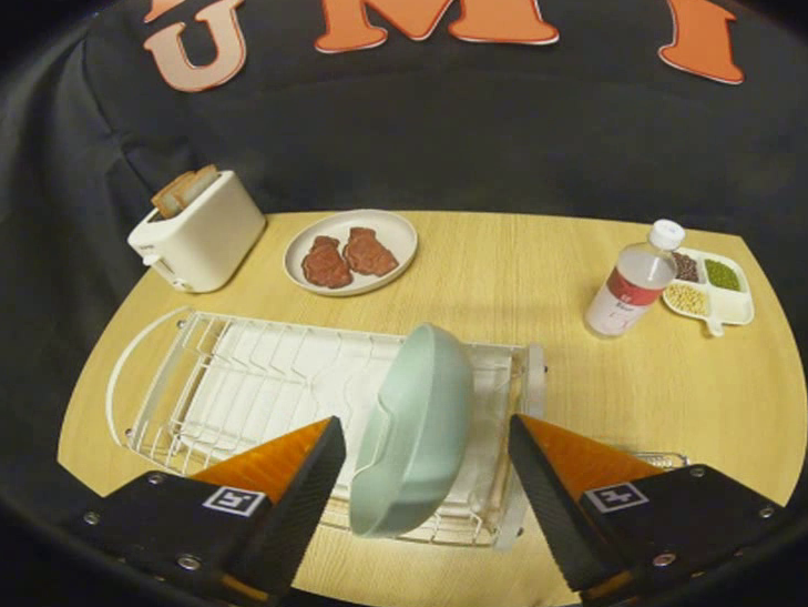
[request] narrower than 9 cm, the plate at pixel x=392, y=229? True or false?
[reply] False
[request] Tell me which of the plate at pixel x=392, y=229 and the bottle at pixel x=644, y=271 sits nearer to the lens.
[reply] The bottle
